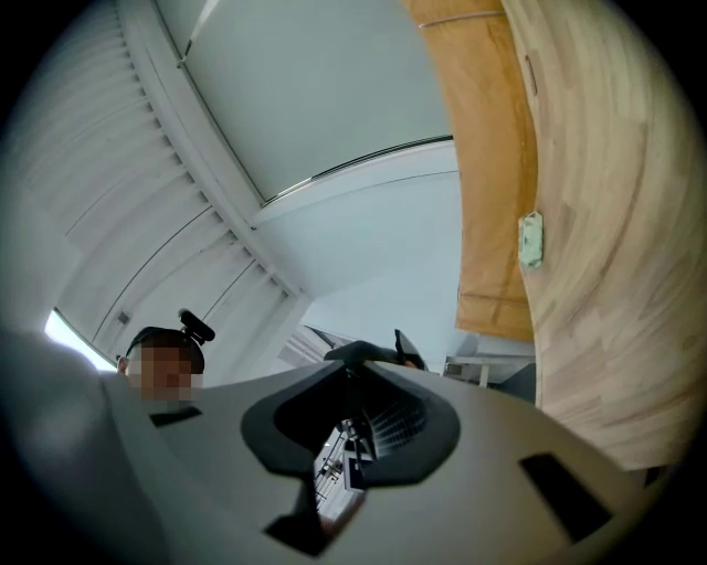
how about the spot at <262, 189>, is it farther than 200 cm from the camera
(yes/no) no
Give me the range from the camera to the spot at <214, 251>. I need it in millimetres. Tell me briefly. Measured from the camera, the spot at <214, 251> is 1346 mm away.
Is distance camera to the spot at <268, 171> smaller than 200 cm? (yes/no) yes
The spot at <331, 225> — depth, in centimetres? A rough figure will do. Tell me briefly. Seen from the camera, the spot at <331, 225> lies at a depth of 105 cm.
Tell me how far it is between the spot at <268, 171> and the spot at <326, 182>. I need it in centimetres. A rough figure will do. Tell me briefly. Between the spot at <268, 171> and the spot at <326, 182>, the distance is 67 cm.
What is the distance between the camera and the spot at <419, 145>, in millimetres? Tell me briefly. The estimated depth of the spot at <419, 145> from the camera is 585 mm.
